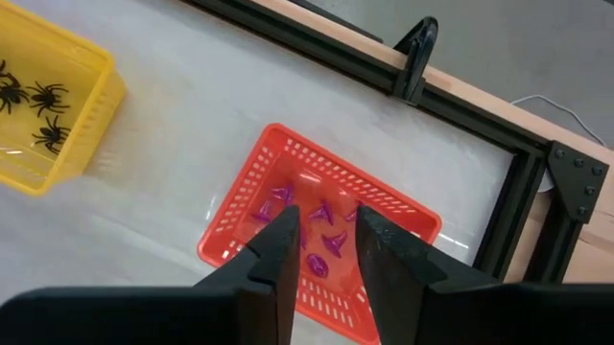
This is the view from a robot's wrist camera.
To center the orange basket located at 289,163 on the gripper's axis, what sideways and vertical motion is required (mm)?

Aligning the claw with the orange basket located at 289,163 in the gripper's own frame takes 25 millimeters left and 36 millimeters down.

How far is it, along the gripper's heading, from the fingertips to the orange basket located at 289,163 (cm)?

About 17.0 centimeters along the axis.

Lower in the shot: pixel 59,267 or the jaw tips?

In the shot, pixel 59,267 appears lower than the jaw tips.

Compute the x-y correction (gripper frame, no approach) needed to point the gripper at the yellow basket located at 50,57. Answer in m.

The gripper should go 0.228 meters left and 0.054 meters up.

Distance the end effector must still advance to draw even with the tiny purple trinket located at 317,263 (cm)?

14.0 centimeters ahead.

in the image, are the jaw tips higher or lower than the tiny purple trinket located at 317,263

In the image, the jaw tips appear higher than the tiny purple trinket located at 317,263.

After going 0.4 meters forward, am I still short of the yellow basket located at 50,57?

Nope

